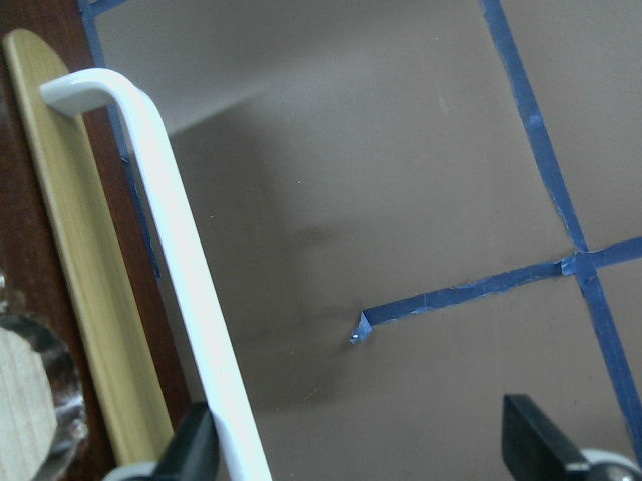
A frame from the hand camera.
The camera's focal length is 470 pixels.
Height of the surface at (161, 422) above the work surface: 0.13m
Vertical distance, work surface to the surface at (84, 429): 0.15m
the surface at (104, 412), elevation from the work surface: 0.15m
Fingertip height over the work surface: 0.11m
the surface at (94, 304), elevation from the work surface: 0.14m
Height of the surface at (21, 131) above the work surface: 0.14m
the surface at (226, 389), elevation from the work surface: 0.14m
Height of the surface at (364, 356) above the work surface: 0.00m
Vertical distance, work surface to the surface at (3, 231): 0.16m
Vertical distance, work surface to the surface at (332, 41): 0.00m
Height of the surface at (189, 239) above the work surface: 0.14m
